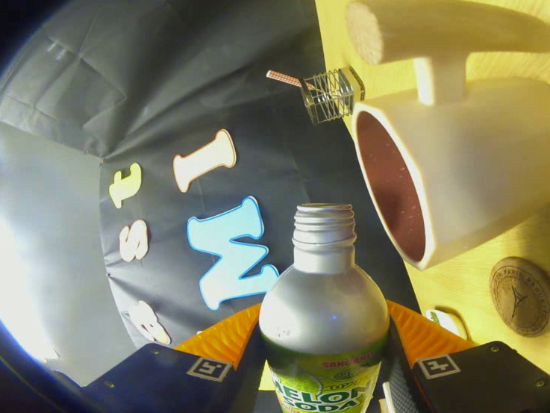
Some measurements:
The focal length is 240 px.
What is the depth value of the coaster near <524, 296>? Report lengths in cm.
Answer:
9.2
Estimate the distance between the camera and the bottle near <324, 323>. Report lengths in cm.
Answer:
8.6
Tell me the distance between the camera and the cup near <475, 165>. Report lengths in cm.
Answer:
4.9
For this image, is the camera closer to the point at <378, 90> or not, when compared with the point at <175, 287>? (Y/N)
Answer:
Y.
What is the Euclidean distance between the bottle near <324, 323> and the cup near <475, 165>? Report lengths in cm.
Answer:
8.4
